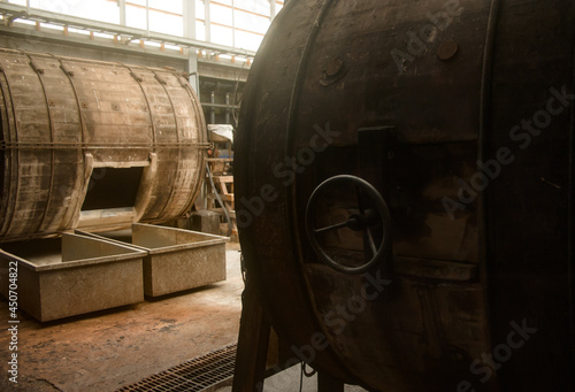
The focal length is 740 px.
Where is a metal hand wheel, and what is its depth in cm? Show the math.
Position in the image: (355, 222)
Edge pixels: (329, 178), (376, 263)
Apparent span = √((376 − 329)² + (263 − 178)²) = 97 px
Actual span ≈ 47.4 cm
Distance from the camera = focal length × actual span ÷ apparent span = 740 × 47.4 ÷ 97 = 361.6 cm
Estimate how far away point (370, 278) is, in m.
3.667
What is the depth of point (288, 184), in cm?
381.7
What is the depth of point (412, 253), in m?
3.636
